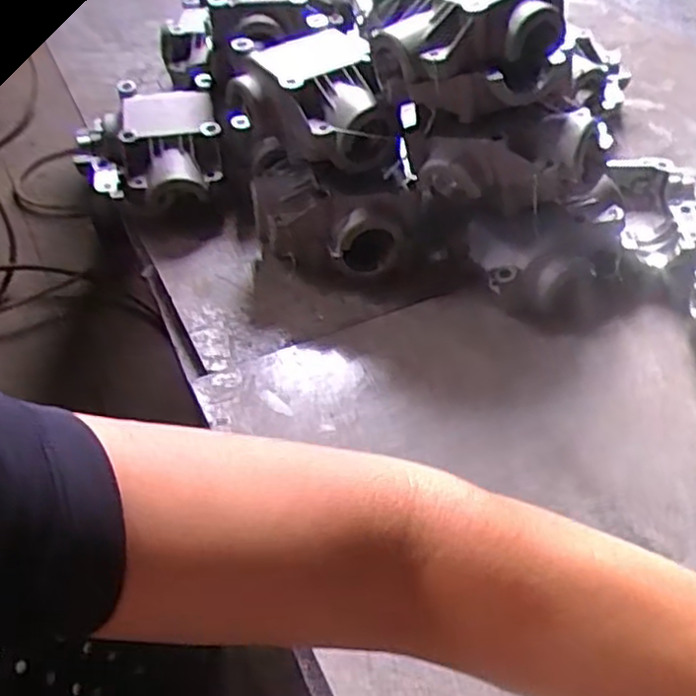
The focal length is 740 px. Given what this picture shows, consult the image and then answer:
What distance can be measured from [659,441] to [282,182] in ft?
1.237

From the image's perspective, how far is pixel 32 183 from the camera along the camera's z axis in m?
1.315

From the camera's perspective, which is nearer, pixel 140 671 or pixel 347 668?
pixel 347 668

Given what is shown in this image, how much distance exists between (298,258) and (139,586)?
18.38 inches

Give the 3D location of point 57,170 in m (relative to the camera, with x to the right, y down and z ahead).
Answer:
(-0.508, -0.311, 1.302)

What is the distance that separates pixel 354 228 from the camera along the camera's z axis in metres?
0.627

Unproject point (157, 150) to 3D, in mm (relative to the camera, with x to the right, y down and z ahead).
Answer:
(-175, -181, 683)

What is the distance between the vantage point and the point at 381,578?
25.8 cm

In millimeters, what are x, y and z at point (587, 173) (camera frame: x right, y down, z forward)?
(197, -144, 615)

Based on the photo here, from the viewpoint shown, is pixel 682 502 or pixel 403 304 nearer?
pixel 682 502

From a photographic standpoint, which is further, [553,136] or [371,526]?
[553,136]

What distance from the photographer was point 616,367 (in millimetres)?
618

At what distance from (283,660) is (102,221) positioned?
0.800 metres

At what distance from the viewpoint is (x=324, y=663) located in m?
0.450

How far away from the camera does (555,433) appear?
0.577m

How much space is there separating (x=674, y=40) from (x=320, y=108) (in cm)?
76.0

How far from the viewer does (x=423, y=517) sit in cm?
26.4

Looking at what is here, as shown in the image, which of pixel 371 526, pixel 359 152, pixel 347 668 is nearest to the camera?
pixel 371 526

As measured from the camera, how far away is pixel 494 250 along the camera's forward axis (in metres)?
0.654

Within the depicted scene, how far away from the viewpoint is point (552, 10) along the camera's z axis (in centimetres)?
57.3

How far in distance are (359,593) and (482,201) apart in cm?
46.5

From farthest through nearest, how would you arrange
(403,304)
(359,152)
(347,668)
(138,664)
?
(403,304) → (359,152) → (138,664) → (347,668)

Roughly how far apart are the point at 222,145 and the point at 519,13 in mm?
287
